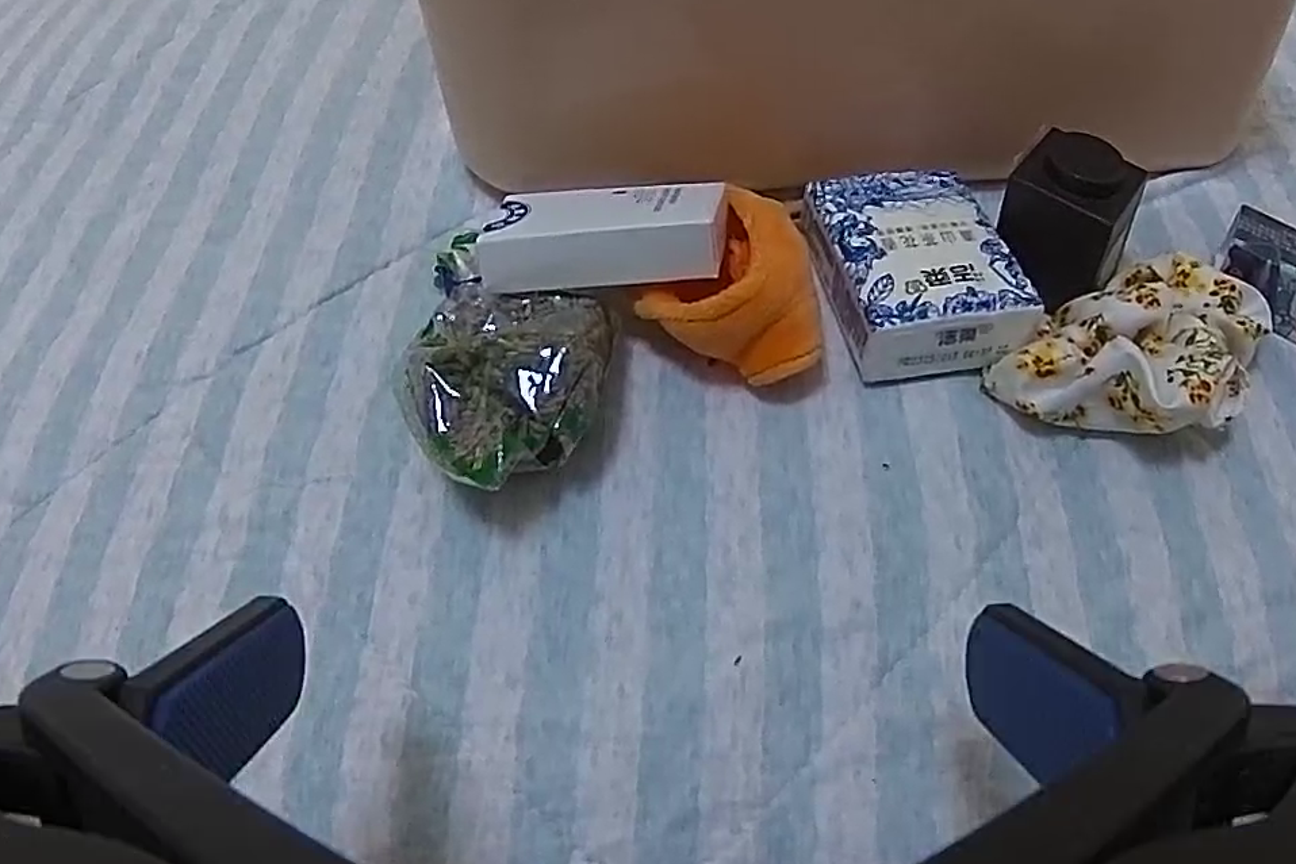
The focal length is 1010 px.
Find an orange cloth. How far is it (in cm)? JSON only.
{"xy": [754, 304], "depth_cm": 22.7}
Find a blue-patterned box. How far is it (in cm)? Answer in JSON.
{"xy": [923, 291], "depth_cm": 23.8}
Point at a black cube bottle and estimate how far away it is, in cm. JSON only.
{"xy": [1072, 210], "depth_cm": 23.9}
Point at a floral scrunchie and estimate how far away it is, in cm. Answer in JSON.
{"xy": [1132, 365], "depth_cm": 21.6}
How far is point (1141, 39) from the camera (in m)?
0.253
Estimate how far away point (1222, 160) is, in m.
0.306
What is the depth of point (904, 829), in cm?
17.5
